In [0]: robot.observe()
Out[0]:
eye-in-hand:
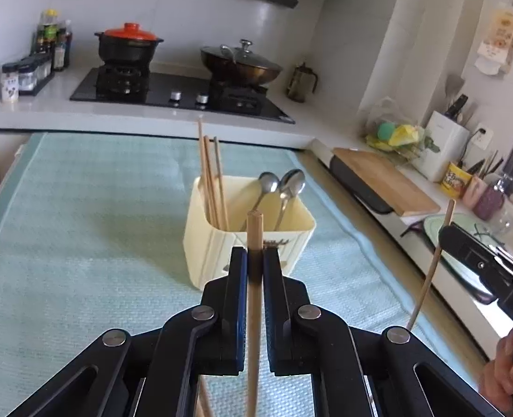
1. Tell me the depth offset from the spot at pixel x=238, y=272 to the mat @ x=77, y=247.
11.2 inches
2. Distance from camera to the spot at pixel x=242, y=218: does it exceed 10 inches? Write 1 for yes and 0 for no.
1
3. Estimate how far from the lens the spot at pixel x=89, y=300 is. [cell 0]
13.1 inches
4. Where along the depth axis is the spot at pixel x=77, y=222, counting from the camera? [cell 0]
16.8 inches
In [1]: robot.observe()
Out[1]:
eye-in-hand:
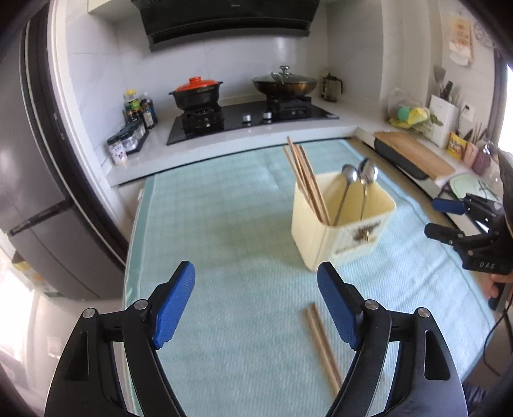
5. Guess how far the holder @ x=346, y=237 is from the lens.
10.9 inches
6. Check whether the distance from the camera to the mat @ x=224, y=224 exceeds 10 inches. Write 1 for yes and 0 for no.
1
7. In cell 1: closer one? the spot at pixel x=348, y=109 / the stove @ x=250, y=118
The stove @ x=250, y=118
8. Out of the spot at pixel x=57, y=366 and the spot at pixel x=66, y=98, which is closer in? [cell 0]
The spot at pixel x=57, y=366
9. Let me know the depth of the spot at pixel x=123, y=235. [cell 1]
27.0 inches
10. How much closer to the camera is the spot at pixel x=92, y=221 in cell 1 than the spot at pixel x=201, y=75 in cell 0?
23.7 inches
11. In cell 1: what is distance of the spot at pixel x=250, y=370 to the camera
9.0 inches
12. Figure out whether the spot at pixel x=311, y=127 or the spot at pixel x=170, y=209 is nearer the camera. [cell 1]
The spot at pixel x=170, y=209
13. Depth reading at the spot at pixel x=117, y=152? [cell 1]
23.1 inches
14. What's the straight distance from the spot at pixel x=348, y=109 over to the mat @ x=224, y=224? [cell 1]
38.0 inches
